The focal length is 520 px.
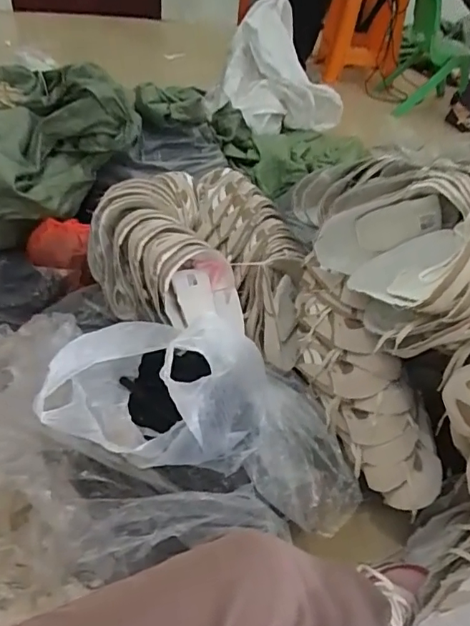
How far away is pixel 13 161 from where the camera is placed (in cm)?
105.1

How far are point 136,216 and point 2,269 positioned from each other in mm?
365

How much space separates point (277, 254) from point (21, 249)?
21.40 inches

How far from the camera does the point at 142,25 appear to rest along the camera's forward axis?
2518mm

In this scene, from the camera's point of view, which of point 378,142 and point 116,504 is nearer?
point 116,504

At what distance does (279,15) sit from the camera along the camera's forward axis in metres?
2.172

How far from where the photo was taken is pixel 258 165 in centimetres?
163.3

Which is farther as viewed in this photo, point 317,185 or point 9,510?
point 317,185

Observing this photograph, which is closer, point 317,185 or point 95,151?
point 317,185

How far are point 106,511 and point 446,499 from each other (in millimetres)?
549

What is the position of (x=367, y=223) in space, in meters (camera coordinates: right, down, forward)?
(0.211, -0.143, 0.822)

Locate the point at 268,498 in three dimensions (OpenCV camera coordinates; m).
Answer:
(0.050, 0.275, 0.760)

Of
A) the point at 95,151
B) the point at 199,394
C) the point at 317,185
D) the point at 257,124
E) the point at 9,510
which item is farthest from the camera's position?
the point at 257,124

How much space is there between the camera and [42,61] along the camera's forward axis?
1594mm

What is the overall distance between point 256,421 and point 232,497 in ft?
0.364

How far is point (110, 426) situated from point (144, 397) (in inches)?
2.40

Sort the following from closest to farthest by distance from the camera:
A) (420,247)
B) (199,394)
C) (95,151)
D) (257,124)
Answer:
1. (199,394)
2. (420,247)
3. (95,151)
4. (257,124)

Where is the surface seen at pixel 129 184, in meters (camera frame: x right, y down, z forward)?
(-0.206, -0.251, 1.008)

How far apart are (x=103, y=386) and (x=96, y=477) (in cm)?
13.0

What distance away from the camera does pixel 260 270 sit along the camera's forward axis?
38.80 inches

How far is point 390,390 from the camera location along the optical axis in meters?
0.795

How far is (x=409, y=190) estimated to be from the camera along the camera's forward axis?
77.8 cm

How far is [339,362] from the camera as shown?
83.8 centimetres
